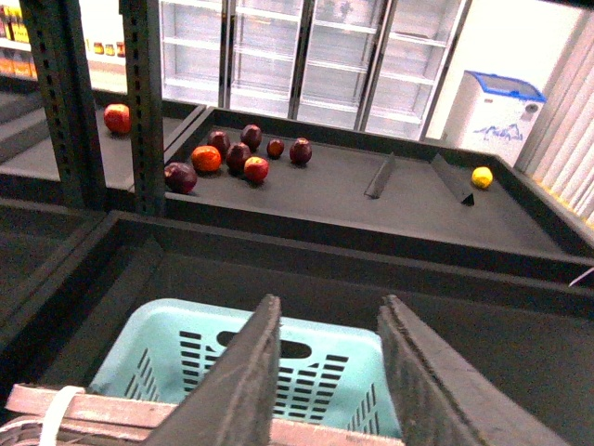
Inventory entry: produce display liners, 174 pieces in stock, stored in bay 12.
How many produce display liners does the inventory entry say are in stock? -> The entry lists 174 pieces in stock.
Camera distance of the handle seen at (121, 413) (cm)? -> 19.0
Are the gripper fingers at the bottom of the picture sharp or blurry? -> Blurry
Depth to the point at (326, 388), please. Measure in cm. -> 44.7
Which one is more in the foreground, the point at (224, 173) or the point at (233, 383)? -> point at (233, 383)
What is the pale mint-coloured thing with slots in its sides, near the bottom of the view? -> A plastic basket or crate
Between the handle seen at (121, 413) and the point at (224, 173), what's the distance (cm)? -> 98.2
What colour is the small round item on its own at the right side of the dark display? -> It is yellow.
